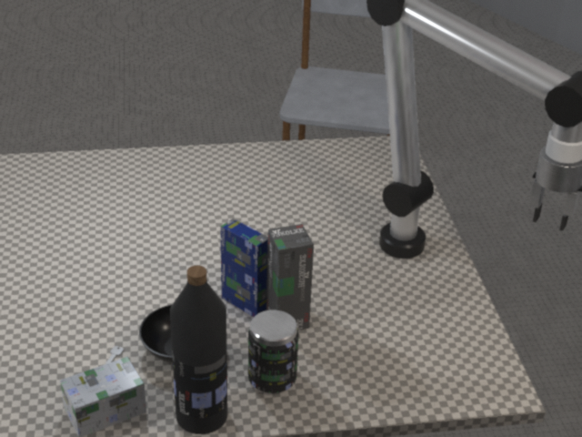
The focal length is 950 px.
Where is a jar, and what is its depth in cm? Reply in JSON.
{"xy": [273, 351], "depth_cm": 159.2}
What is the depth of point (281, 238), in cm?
169.4
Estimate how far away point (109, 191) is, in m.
2.157
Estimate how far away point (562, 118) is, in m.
1.582
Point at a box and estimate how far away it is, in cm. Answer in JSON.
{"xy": [244, 267], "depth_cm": 176.8}
